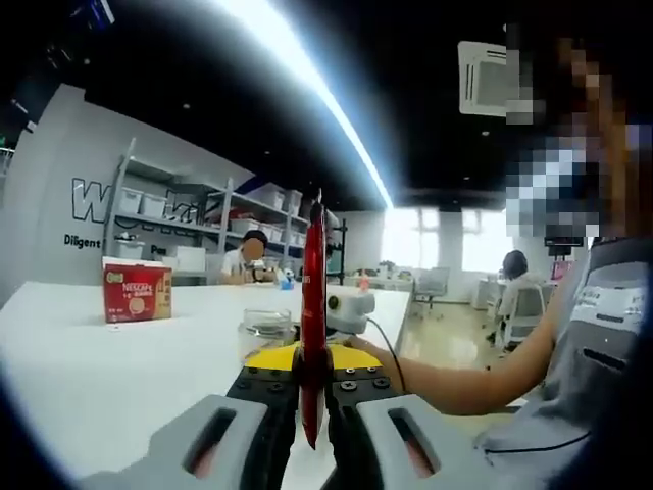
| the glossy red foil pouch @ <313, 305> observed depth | 0.10 m |
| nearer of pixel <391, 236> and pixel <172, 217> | pixel <172, 217> |
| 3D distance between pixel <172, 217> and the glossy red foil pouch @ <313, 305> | 2.93 m |
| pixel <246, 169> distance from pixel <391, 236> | 3.57 m |
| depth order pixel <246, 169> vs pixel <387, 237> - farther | pixel <387, 237> |
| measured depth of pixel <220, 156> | 3.15 m |
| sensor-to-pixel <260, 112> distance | 2.21 m |
